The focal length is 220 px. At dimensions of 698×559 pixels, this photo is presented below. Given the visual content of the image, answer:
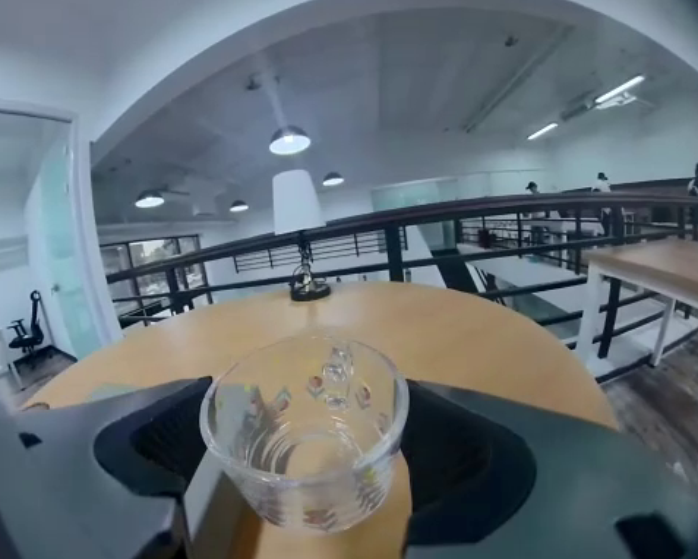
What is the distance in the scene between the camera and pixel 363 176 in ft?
18.53

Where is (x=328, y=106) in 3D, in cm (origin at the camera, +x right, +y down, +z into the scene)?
(-23.9, -305.8, 331.5)

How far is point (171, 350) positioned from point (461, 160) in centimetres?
673.4

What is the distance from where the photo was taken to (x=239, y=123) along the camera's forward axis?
2979 mm

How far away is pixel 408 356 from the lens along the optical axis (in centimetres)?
31.3

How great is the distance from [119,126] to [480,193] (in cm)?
719.2

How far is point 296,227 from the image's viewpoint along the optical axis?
0.57m

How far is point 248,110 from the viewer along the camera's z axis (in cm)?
272.9

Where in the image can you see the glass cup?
(303,436)

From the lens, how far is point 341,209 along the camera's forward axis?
6.01m

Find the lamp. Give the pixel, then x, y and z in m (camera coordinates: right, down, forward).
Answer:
[303,246], at (-0.133, -0.099, 0.643)

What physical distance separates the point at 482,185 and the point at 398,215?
624.9 cm

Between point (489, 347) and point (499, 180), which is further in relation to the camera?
point (499, 180)

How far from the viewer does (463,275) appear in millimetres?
5264

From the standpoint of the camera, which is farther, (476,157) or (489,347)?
(476,157)

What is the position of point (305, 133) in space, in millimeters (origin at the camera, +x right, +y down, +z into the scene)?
(-446, -1681, 2236)

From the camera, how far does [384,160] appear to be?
5313 millimetres

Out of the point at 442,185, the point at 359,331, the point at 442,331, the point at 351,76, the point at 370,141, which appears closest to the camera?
the point at 442,331

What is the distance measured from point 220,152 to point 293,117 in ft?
5.56
